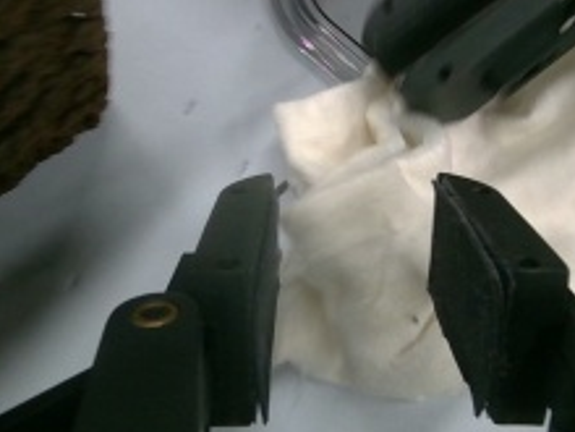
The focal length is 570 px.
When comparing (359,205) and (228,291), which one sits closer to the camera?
(228,291)

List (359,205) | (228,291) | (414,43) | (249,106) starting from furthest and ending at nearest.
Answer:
(249,106) > (414,43) > (359,205) > (228,291)

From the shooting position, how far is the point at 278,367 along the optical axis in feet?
0.434

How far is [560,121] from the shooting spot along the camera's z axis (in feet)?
0.386

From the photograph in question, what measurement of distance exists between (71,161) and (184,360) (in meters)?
0.094

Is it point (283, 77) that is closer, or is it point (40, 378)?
point (40, 378)

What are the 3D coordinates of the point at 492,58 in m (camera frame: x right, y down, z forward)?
(0.040, -0.031, 0.108)

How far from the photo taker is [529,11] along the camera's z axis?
0.343 feet

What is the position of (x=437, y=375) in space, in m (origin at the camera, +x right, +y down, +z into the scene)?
(0.031, 0.032, 0.116)

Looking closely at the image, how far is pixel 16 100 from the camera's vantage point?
0.110 m

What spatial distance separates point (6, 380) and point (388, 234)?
0.084m

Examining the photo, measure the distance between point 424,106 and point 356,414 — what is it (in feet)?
0.239

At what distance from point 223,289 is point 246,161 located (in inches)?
3.37

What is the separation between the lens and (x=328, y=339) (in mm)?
117

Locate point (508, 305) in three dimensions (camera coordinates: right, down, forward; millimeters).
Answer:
(25, 10, 65)

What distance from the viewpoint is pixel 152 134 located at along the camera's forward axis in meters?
0.146

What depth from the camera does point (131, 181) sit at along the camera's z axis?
5.54 inches

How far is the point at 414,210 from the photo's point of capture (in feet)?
0.341

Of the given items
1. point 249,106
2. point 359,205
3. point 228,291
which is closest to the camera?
point 228,291

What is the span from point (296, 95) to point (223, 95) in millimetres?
21

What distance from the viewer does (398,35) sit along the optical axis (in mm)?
127

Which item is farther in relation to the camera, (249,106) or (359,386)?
(249,106)

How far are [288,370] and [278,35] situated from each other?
0.314 feet
